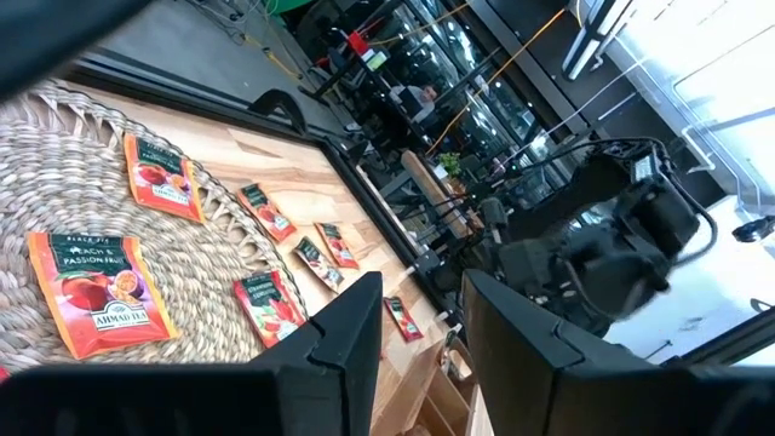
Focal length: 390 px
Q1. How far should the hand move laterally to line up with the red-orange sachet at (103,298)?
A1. Looks like 0.173 m to the left.

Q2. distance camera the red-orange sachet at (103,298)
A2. Close to 0.221 m.

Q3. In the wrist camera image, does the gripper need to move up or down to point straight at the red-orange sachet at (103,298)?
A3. The answer is down.

